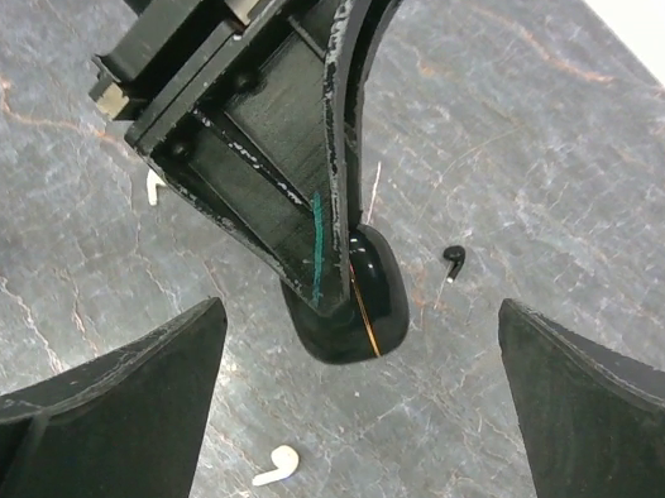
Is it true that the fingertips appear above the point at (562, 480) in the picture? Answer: yes
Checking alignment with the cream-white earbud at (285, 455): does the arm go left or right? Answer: left
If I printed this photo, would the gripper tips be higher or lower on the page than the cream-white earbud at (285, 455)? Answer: higher
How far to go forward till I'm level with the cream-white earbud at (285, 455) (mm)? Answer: around 23mm
